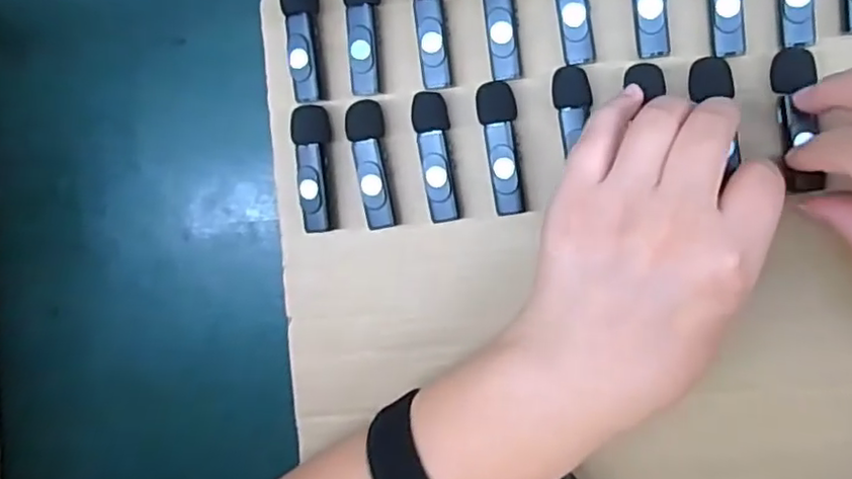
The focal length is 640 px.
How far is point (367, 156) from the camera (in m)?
0.32
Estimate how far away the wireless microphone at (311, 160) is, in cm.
33.3
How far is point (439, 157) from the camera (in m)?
0.32
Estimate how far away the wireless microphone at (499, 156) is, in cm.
32.0
